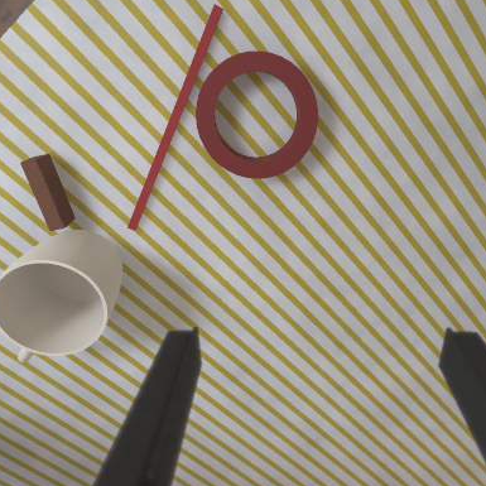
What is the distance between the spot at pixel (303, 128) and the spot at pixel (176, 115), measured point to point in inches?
5
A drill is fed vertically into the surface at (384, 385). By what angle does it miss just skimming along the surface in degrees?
90
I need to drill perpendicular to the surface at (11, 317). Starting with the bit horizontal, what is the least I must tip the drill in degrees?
1
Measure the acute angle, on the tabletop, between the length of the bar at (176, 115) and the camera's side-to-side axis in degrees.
66
